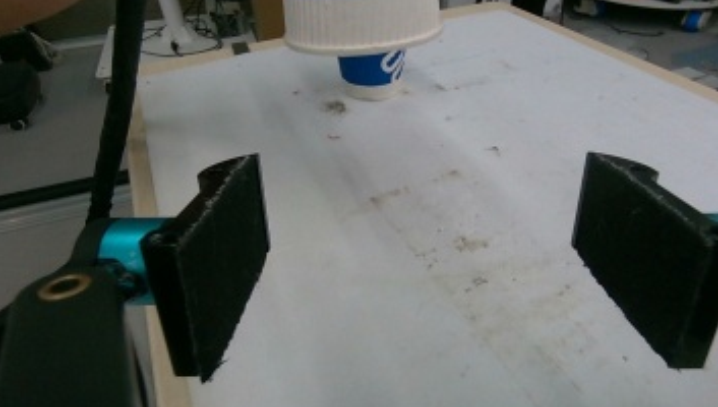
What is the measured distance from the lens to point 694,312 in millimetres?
69

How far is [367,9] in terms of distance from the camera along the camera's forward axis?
187 mm

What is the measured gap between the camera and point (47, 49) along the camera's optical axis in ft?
7.917

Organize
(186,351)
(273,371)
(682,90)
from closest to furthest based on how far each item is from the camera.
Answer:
(186,351) → (273,371) → (682,90)

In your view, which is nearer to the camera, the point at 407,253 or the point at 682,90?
the point at 407,253

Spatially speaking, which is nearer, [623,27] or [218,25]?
[218,25]

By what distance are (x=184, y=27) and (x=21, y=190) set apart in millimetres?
990

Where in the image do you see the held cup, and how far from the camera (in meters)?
[363, 3], 0.185 meters

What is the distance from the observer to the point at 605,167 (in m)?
0.094

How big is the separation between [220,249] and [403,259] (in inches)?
7.73

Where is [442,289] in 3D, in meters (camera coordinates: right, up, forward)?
(0.048, -0.050, 0.253)

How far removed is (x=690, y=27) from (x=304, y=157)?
3.107m

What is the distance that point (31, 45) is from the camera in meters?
2.302

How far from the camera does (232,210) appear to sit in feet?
0.303

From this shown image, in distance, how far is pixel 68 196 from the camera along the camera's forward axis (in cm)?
146.0

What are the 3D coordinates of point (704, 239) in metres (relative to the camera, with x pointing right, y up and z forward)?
(0.054, -0.006, 0.065)

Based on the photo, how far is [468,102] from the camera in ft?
1.397

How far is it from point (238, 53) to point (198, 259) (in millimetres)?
511
